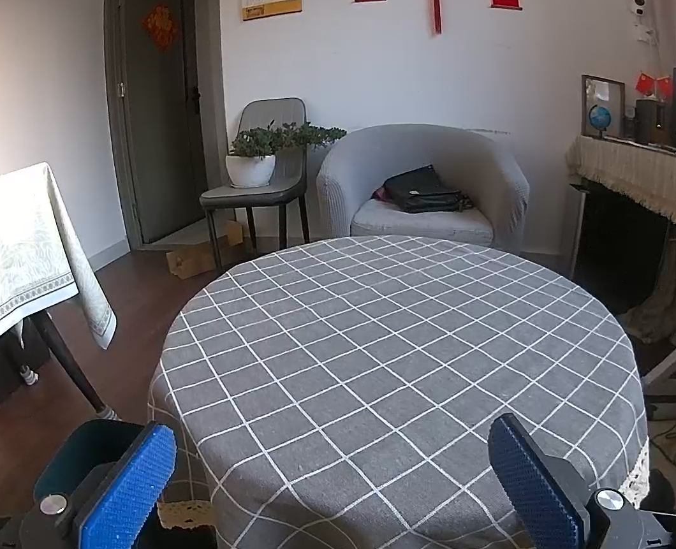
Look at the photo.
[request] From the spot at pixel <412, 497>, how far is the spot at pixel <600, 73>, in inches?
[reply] 78.5
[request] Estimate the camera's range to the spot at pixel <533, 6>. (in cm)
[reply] 132.8
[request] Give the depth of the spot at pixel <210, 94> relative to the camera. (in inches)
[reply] 108.8
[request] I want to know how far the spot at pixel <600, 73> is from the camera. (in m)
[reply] 1.358
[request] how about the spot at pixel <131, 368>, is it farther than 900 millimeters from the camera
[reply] Yes.
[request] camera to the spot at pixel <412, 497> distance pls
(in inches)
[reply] 7.6
